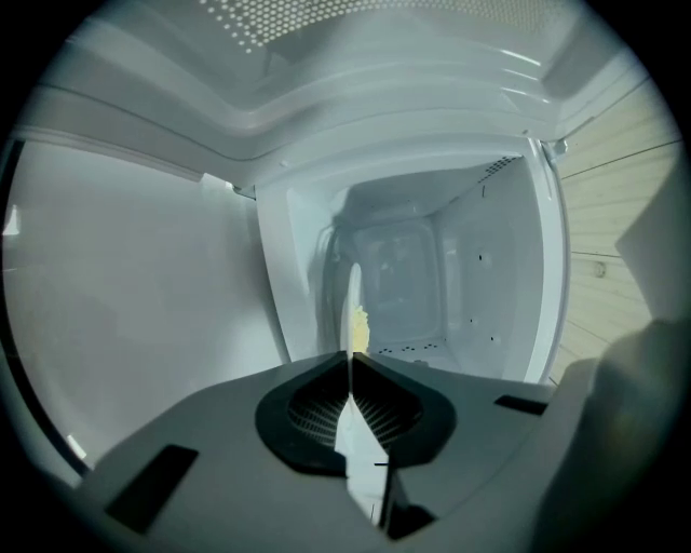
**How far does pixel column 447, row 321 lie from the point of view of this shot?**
The depth at pixel column 447, row 321 is 309 mm.

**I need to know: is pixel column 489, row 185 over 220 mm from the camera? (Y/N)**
N

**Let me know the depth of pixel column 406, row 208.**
From the lens, pixel column 406, row 208 is about 265 mm away.

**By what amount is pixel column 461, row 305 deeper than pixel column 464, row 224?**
The additional distance from the camera to pixel column 461, row 305, beyond pixel column 464, row 224, is 54 mm.

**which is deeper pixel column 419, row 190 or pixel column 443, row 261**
Of pixel column 419, row 190 and pixel column 443, row 261, the one sitting further away is pixel column 443, row 261.

